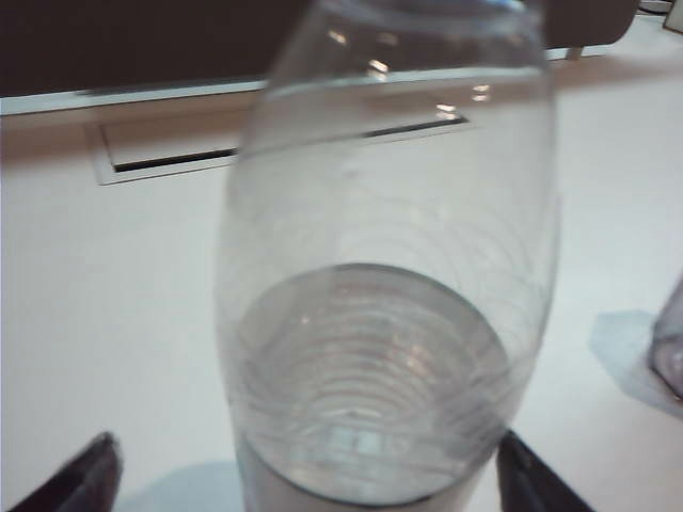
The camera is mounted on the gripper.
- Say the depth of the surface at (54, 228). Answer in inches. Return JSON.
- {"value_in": 13.8}
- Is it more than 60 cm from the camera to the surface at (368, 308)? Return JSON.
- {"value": false}
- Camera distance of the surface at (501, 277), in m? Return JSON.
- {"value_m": 0.345}
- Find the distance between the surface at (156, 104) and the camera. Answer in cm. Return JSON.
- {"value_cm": 52.6}
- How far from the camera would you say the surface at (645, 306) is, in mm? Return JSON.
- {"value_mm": 335}
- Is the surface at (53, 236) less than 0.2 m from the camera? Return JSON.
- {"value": false}
